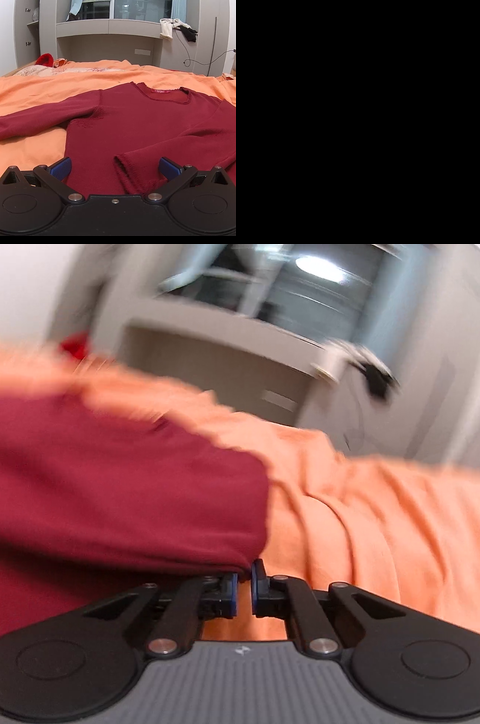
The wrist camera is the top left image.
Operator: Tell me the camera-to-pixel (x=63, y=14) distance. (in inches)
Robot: 56.1 inches
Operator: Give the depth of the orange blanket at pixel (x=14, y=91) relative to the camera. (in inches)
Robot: 15.0 inches
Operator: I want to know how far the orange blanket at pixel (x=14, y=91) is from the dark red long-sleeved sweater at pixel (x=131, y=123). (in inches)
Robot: 17.0 inches
